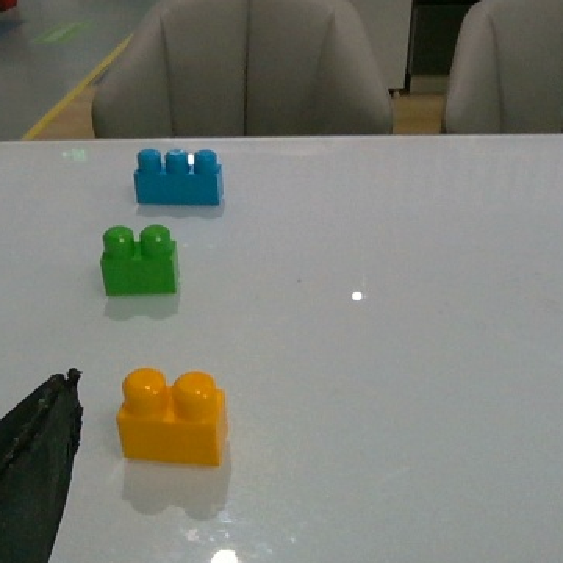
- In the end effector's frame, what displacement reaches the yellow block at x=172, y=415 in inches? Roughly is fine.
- Left by 2 inches, down by 9 inches, forward by 8 inches.
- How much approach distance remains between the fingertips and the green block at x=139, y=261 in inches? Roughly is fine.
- 15 inches.
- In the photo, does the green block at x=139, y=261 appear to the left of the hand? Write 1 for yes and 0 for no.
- 1
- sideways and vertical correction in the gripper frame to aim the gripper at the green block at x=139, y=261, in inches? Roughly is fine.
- Left by 4 inches, down by 9 inches.
